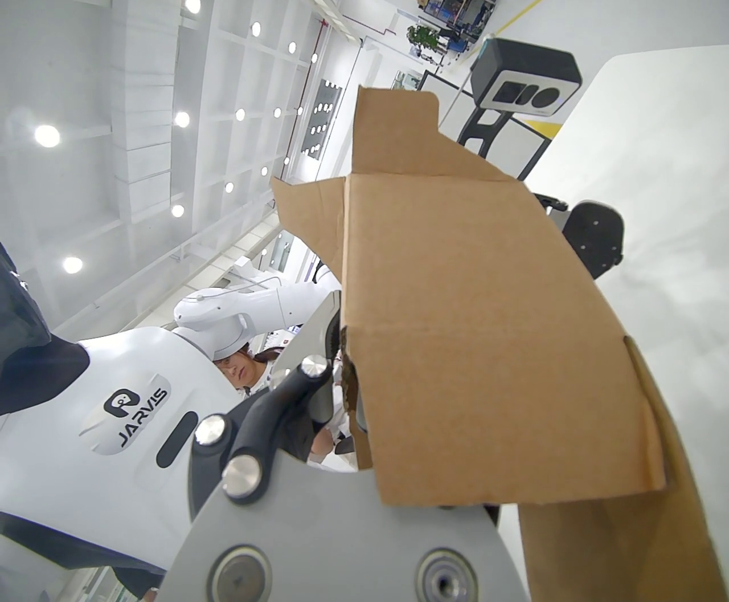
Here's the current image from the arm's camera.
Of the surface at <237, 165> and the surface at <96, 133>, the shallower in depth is the surface at <96, 133>.
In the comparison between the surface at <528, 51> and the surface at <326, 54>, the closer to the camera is the surface at <528, 51>.
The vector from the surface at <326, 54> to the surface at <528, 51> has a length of 7.57 meters.
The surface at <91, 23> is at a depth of 2.68 meters.
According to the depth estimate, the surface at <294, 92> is 6.08 meters from the camera.
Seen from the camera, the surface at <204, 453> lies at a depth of 0.06 meters.
